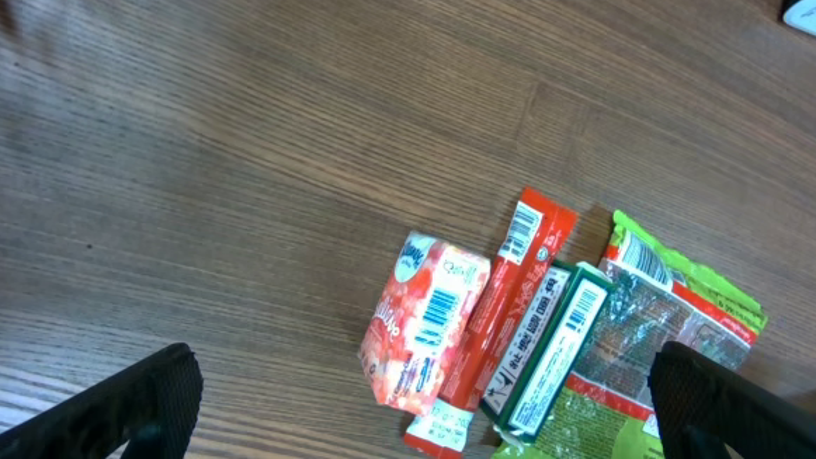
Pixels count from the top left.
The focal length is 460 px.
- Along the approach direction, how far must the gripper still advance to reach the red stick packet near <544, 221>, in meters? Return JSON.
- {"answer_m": 0.154}
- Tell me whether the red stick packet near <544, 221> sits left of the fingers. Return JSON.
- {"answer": false}
